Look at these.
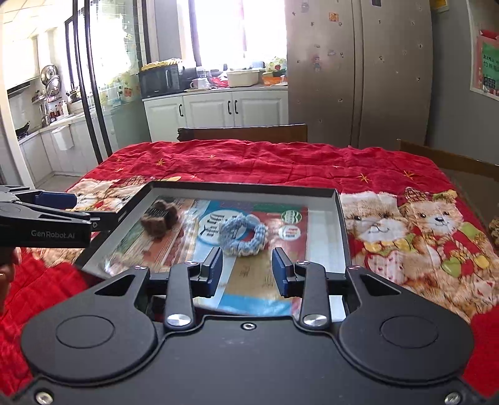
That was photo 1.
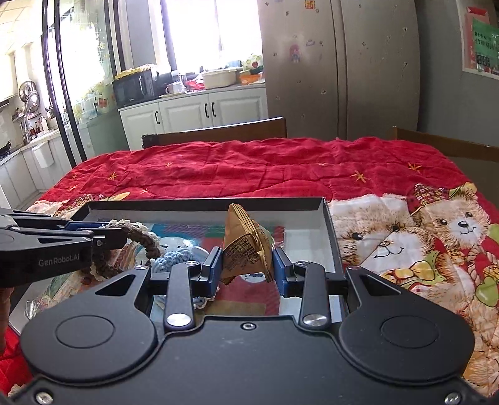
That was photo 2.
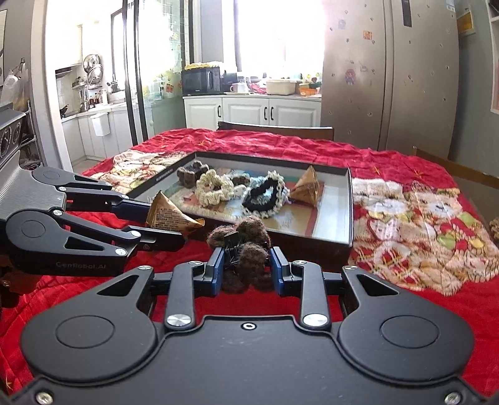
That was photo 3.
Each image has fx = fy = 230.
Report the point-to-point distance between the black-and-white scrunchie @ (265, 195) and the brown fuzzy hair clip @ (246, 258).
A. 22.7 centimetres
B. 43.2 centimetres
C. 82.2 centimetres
A
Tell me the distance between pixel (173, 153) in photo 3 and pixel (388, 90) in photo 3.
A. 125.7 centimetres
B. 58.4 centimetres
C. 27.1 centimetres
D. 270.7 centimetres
A
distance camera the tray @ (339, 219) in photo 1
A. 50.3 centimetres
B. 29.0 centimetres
B
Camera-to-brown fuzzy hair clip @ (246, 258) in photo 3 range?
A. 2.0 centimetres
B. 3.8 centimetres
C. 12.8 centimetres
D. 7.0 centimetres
C
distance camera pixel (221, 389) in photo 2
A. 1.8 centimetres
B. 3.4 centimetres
B
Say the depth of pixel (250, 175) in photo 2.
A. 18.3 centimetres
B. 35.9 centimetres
B
